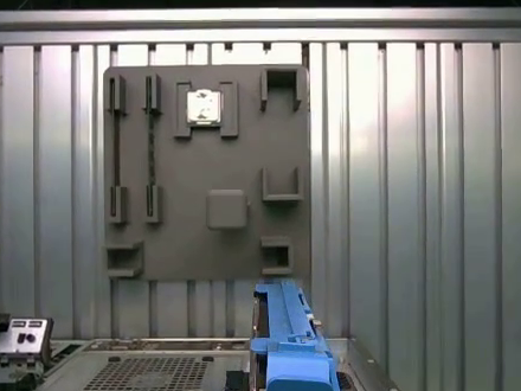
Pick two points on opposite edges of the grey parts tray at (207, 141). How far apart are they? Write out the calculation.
True size ≈ 21.3 cm
Opposite edges: (206, 67), (208, 279)
Size in pixels = sqrt((208 - 206)^2 + (279 - 67)^2) = 212 px
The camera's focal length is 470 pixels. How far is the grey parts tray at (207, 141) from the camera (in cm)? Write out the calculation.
Distance from the camera = focal length * true size / size in pixels = 470 * 21.3 / 212 = 47.2 cm
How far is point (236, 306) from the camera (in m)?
0.48
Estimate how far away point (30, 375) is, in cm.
35.9
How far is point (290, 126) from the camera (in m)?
0.47
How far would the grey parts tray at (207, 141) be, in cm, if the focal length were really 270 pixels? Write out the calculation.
Distance from the camera = focal length * true size / size in pixels = 270 * 21.3 / 212 = 27.1 cm
